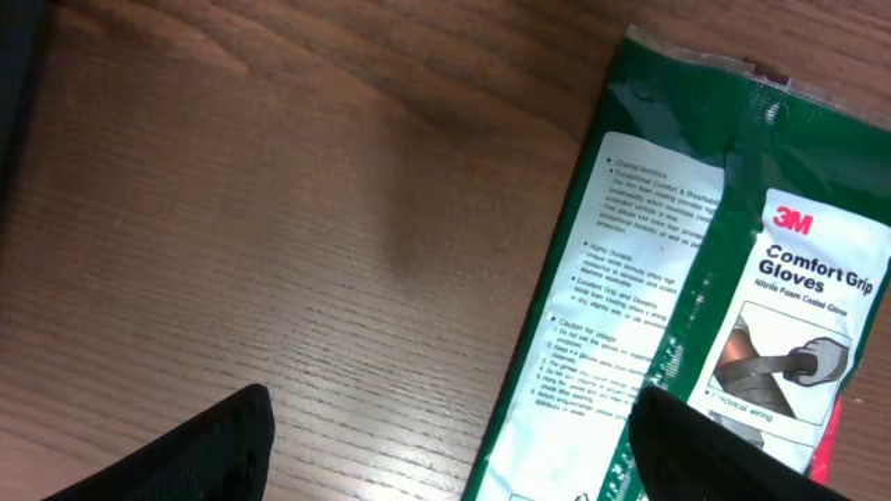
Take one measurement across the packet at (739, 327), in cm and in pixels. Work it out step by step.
Physical size ≈ 13.1 cm
Endpoints: (545, 260), (853, 366)
Apparent size = √((853 − 545)² + (366 − 260)²) = 326 px
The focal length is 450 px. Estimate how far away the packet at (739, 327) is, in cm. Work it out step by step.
Distance = focal length × physical size / apparent size = 450 × 13.1 / 326 = 18.1 cm
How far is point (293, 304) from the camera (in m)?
0.20
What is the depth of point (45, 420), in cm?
19.6
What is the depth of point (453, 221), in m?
0.19
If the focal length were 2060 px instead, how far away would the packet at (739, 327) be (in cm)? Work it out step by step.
Distance = focal length × physical size / apparent size = 2060 × 13.1 / 326 = 82.8 cm
